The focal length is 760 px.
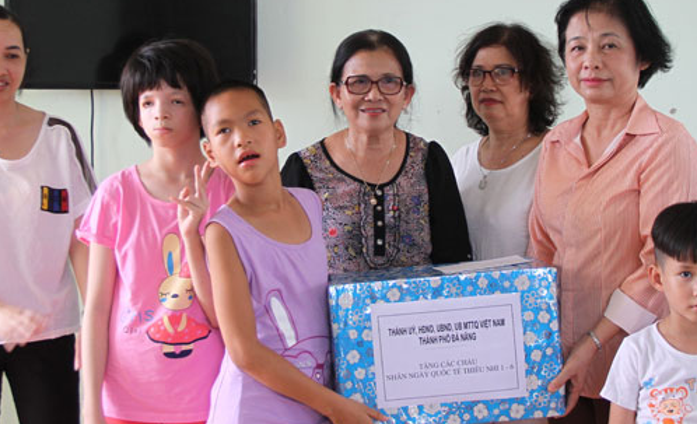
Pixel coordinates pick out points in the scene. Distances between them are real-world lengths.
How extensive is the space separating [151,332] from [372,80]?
704 mm

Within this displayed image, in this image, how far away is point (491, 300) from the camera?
142 cm

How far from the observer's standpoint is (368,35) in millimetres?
1705

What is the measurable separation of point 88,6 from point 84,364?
158 cm

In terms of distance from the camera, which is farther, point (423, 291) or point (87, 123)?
point (87, 123)

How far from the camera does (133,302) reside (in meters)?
1.52

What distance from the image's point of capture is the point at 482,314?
1.43m

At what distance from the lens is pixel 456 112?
2.78 meters

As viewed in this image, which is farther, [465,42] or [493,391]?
[465,42]

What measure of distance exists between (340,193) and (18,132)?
761mm

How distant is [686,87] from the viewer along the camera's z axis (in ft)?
9.08

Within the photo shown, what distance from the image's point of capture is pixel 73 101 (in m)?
2.74

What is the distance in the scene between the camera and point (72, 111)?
108 inches

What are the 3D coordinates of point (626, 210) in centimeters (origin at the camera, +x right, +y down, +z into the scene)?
(57, 0, 155)

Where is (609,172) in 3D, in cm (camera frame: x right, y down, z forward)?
(55, -8, 158)

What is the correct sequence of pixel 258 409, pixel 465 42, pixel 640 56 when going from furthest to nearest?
1. pixel 465 42
2. pixel 640 56
3. pixel 258 409

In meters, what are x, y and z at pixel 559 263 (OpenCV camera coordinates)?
(0.46, 0.11, 1.64)

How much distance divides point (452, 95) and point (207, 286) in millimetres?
1566

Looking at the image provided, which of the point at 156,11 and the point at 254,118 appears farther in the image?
the point at 156,11

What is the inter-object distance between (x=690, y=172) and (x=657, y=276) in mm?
226

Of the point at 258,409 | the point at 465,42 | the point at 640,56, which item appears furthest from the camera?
the point at 465,42

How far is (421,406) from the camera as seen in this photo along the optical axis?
145cm

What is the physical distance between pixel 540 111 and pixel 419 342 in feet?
2.70
